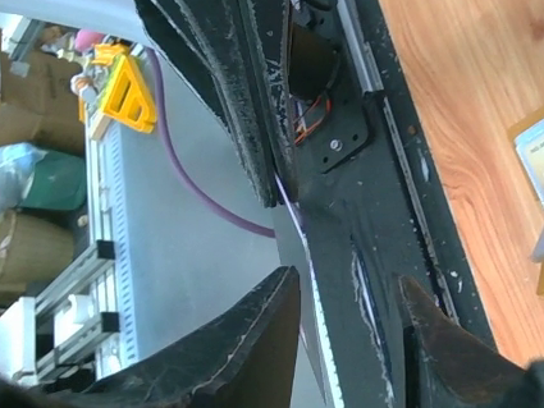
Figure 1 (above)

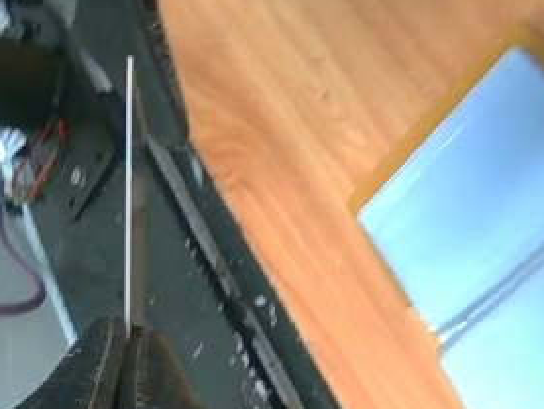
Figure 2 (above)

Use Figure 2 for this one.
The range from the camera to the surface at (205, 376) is 17.3 inches.
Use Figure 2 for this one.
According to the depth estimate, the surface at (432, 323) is 13.1 inches from the camera.
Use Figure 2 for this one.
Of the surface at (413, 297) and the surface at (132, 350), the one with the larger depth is the surface at (413, 297).
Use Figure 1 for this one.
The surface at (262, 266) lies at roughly 22.5 inches from the camera.
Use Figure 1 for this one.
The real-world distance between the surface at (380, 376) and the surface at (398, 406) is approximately 1.1 inches.
